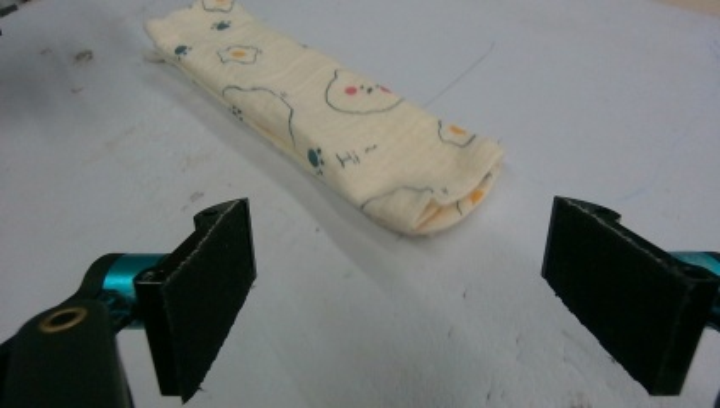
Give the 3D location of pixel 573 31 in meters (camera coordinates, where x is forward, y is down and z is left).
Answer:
(0.273, -0.128, -0.159)

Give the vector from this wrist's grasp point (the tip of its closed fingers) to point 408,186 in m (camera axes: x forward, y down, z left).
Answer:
(0.065, -0.015, -0.015)

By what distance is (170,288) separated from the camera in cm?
6.5

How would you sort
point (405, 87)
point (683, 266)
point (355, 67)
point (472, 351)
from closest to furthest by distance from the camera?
point (683, 266) < point (472, 351) < point (405, 87) < point (355, 67)

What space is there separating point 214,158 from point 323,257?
10.8cm

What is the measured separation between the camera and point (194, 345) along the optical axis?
7.1 centimetres

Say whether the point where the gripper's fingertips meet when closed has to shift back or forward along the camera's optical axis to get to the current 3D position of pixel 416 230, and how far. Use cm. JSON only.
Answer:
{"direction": "forward", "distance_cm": 6.2}

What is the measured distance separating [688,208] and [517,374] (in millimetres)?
124

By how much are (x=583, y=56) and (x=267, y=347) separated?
0.27 metres

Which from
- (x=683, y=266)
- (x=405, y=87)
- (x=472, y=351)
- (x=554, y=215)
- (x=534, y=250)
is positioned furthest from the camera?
(x=405, y=87)

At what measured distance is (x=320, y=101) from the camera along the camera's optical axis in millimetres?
230

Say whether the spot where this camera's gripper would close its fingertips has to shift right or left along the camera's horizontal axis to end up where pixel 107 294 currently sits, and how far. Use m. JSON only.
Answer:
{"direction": "left", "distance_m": 0.056}

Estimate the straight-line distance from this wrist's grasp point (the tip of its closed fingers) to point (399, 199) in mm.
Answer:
59

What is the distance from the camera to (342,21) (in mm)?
321

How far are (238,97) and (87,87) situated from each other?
177 mm

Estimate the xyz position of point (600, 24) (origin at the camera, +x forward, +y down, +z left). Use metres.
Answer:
(0.274, -0.134, -0.180)

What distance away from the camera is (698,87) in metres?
0.23

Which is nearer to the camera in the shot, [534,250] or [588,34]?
[534,250]

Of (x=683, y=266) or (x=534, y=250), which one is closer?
(x=683, y=266)

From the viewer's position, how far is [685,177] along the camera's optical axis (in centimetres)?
19.1

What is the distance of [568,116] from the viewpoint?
0.23 m

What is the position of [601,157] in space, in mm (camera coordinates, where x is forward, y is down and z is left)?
(205, -26, -136)

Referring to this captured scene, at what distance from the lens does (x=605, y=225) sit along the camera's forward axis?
0.08 m

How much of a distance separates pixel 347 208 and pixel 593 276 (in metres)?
0.14

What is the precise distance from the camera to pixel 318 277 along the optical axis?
0.18 meters

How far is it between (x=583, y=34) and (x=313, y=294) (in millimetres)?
267

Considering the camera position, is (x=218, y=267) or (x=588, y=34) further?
(x=588, y=34)
